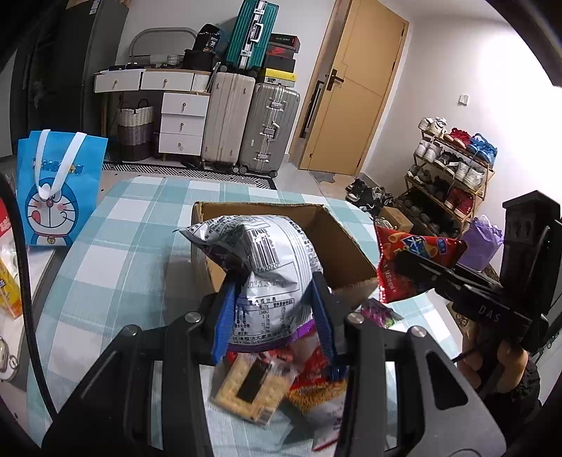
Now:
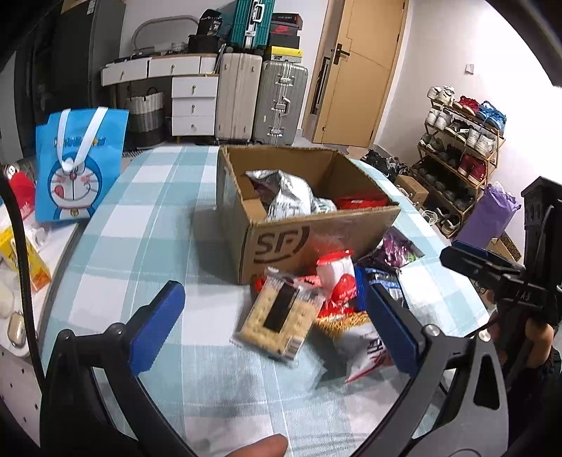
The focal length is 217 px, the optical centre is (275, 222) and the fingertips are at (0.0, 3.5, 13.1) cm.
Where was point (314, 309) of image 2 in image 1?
[285, 384]
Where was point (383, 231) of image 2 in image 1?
[361, 301]
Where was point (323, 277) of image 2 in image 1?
[296, 349]
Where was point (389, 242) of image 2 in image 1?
[367, 311]
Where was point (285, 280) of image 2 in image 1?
[257, 355]
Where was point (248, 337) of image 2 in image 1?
[222, 404]
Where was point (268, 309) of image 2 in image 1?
[241, 382]
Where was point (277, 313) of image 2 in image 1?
[249, 386]
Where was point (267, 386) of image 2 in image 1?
[238, 442]
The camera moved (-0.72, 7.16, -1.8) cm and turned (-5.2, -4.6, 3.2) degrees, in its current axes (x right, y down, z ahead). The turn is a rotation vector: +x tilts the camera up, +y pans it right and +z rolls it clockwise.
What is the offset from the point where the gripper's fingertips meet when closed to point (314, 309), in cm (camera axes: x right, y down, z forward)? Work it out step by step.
In image 1: (285, 384)
Lens distortion: too large to triangulate
Depth by eye ≈ 23.2 cm
Right of the camera ≈ 4.5 cm
Down from the camera ≈ 9.9 cm
Offset = (right, down, depth) - fingertips = (4.5, 9.9, 23.2) - (0.0, 3.5, 13.1) = (4.5, 6.4, 10.1) cm
Would the fingertips close on that exact spot? no
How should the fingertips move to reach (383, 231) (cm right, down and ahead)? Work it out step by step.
In image 1: (361, 301)
Lens distortion: too large to triangulate
Depth by eye ≈ 32.3 cm
Right of the camera ≈ 17.7 cm
Down from the camera ≈ 1.4 cm
Offset = (right, down, depth) - fingertips = (17.7, 1.4, 32.3) - (0.0, 3.5, 13.1) = (17.7, -2.1, 19.2) cm
Would the fingertips close on that exact spot? no
